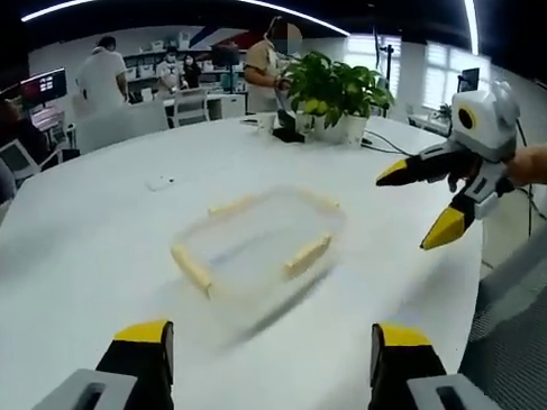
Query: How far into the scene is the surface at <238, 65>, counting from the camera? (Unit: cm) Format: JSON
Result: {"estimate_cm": 422.1}
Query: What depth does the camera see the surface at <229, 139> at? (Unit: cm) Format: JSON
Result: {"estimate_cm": 79.7}
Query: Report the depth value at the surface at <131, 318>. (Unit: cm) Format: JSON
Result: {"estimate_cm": 19.9}
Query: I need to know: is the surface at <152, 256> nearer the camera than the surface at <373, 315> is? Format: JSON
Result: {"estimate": false}
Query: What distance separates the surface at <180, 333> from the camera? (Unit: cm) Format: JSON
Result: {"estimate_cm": 19.5}
